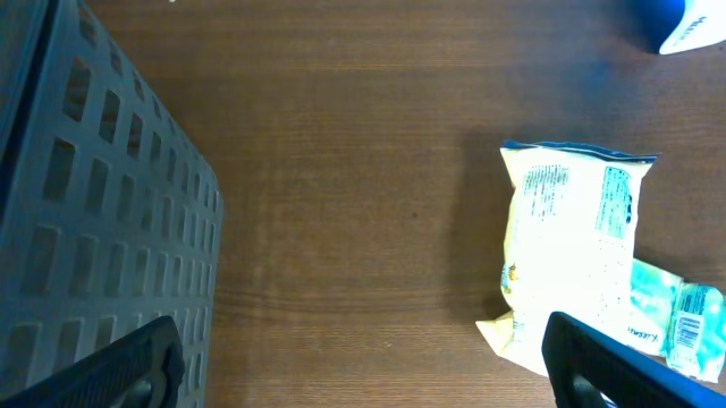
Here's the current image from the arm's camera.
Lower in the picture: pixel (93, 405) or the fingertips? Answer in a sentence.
In the picture, pixel (93, 405) appears lower than the fingertips.

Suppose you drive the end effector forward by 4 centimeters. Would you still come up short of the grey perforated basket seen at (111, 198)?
Yes.

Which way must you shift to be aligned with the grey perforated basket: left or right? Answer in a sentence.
In the photo, the grey perforated basket is found to the left of the gripper.

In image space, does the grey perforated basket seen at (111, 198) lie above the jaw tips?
Yes.

